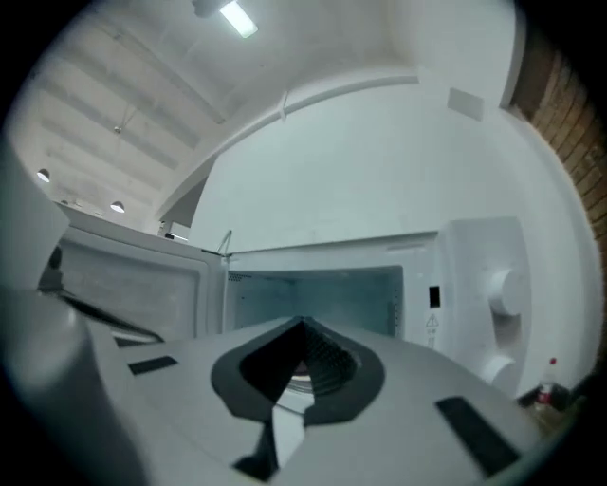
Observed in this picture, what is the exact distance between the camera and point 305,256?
18.8 cm

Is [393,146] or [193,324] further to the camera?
[393,146]

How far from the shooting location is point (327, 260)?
176 mm

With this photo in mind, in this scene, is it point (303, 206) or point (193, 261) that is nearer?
point (193, 261)

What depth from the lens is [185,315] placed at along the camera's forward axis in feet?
0.589

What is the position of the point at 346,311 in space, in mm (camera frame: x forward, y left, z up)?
(379, -121, -200)

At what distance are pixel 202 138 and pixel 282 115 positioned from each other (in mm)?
1357

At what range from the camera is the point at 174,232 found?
330.2cm

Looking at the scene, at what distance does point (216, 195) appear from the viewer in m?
1.129

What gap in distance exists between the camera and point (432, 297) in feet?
0.382

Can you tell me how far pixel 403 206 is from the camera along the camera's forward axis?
45.6 centimetres

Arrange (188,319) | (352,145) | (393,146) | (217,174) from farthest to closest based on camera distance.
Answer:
(217,174)
(352,145)
(393,146)
(188,319)

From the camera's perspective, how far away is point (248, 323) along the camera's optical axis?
0.898 feet

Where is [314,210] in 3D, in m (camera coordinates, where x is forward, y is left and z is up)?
(0.624, -0.044, 0.143)

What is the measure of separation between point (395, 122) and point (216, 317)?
3.600ft

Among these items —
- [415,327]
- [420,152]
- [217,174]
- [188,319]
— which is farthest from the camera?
[217,174]

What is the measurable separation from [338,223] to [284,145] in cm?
75.2

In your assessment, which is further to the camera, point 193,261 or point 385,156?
point 385,156

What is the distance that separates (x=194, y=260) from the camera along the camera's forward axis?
205 millimetres

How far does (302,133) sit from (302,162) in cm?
32.0

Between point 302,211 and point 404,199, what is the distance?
431mm

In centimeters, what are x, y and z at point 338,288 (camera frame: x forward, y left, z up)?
(40.9, -10.0, -13.6)

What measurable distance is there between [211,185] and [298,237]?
1281 millimetres
